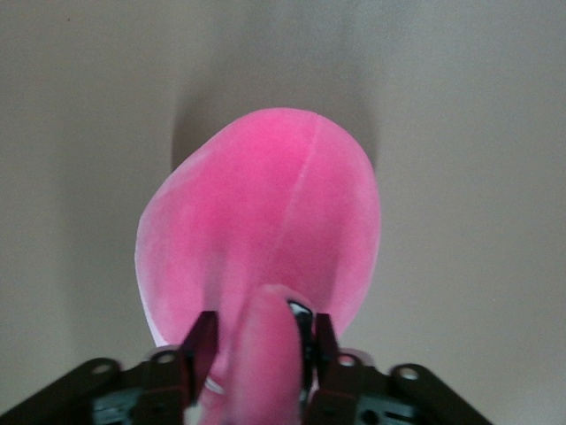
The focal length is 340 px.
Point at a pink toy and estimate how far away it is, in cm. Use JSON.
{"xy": [263, 220], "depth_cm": 15.3}
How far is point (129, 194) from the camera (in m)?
0.276
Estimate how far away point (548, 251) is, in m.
0.259
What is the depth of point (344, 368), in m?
0.113
